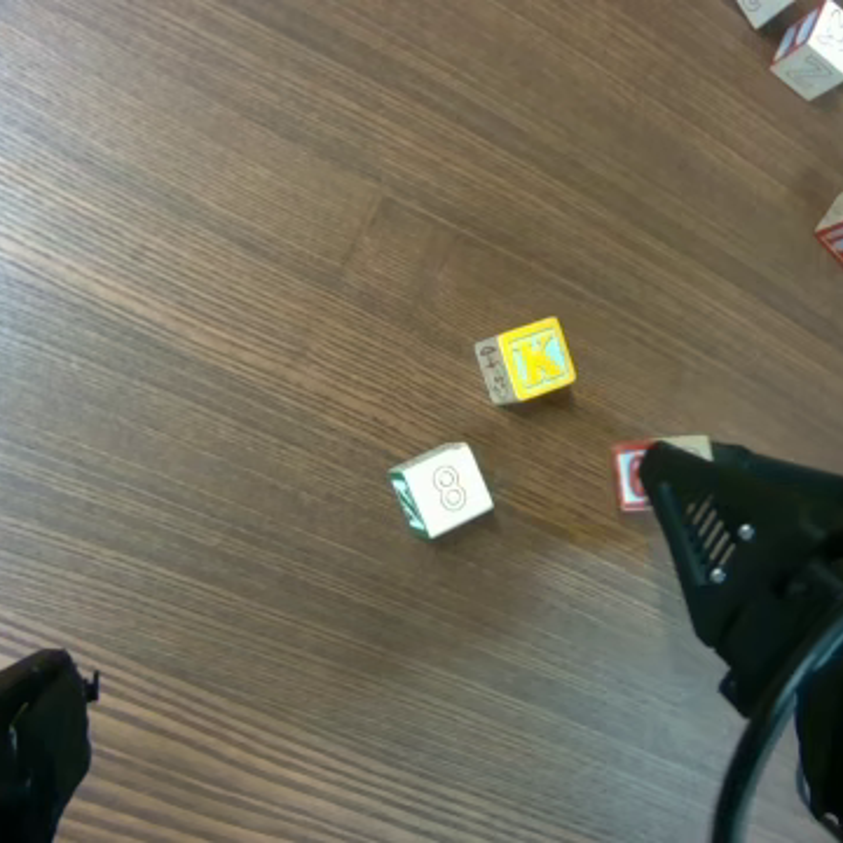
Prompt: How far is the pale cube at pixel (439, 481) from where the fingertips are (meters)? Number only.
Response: 0.211

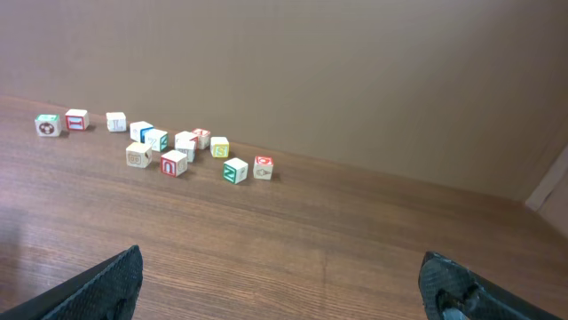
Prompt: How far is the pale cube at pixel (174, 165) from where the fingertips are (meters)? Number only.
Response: 0.396

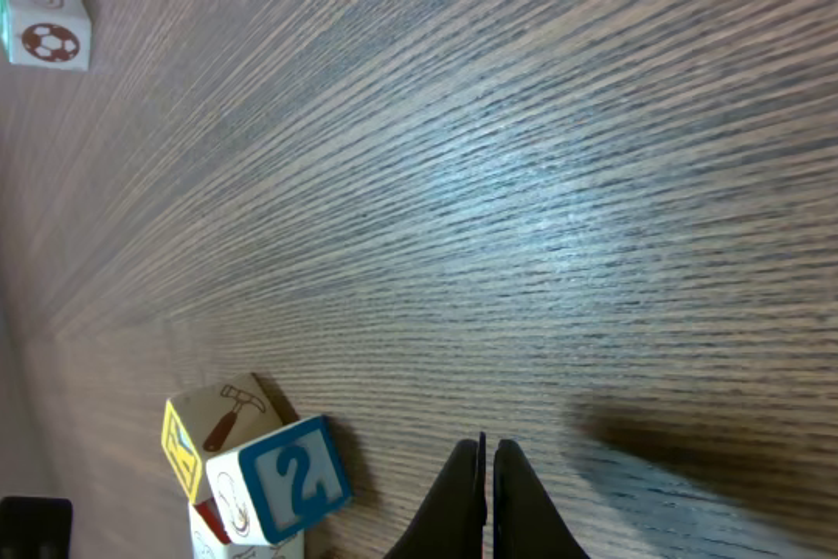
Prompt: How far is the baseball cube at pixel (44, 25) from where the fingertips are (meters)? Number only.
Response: 0.294

